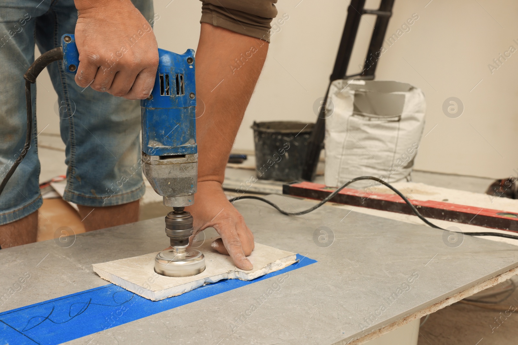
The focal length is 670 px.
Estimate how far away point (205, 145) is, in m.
1.186
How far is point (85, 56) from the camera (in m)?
0.893
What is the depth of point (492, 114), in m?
2.492
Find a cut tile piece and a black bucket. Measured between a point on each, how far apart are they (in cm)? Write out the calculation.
Cut tile piece: at (175, 286), depth ≈ 95.3 cm
Black bucket: at (281, 149), depth ≈ 250.7 cm
Offset across the image ≈ 32.3 cm
Depth offset = 250.7 - 95.3 = 155.4 cm
Distance = √(offset across the image² + depth offset²) = √(32.3² + 155.4²) = 158.7 cm
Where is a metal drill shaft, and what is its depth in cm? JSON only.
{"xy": [179, 228], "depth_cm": 96.8}
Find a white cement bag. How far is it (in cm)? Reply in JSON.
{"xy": [372, 131], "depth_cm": 202.1}
